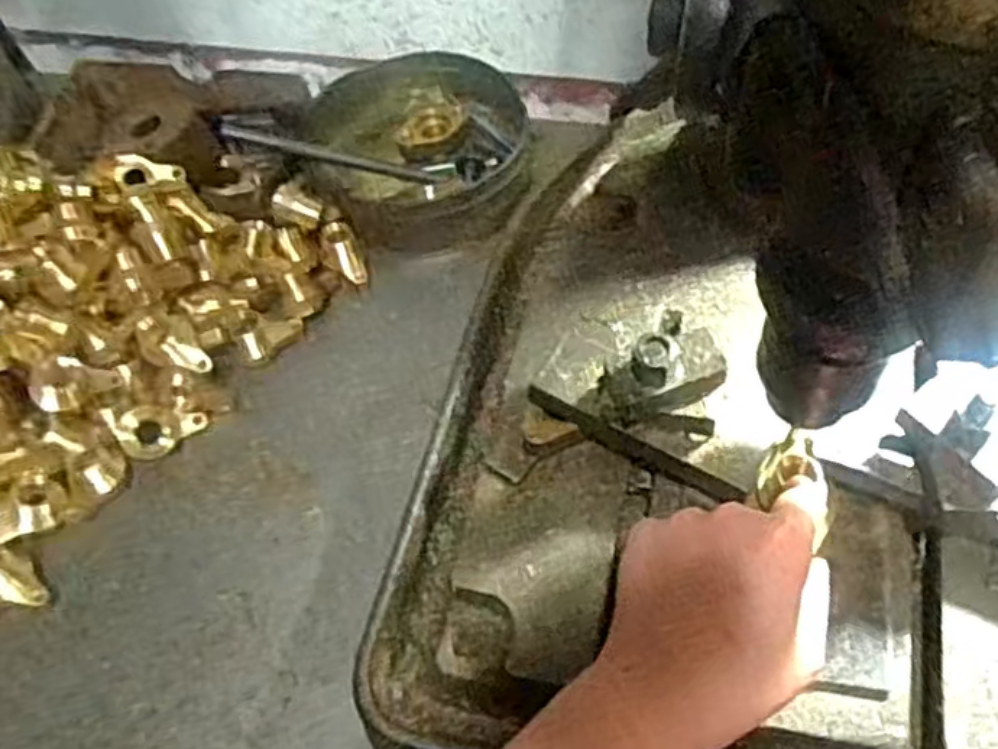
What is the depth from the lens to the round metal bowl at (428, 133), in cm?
67.5
